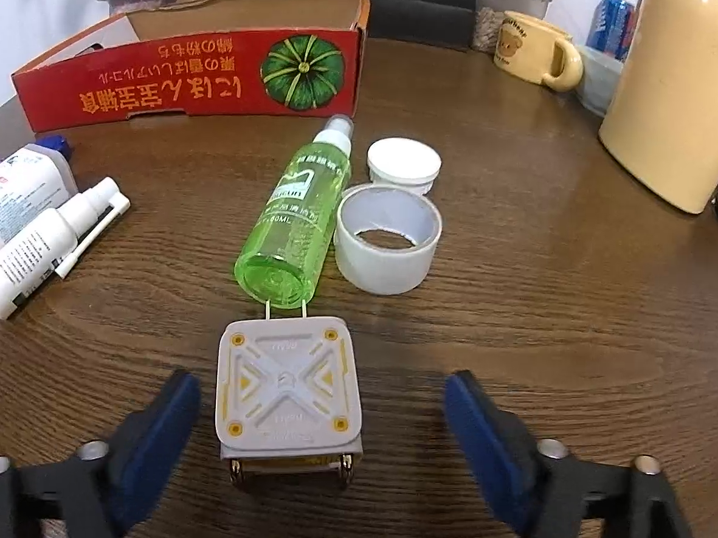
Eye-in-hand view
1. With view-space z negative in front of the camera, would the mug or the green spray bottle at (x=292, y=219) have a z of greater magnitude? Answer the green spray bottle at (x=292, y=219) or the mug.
the mug
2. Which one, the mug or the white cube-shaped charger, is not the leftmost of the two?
the mug
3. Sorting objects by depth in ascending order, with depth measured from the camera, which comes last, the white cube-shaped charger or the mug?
the mug
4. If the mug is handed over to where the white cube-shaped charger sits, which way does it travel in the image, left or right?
left
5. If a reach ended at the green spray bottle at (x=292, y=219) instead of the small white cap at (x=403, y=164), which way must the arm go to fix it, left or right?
right
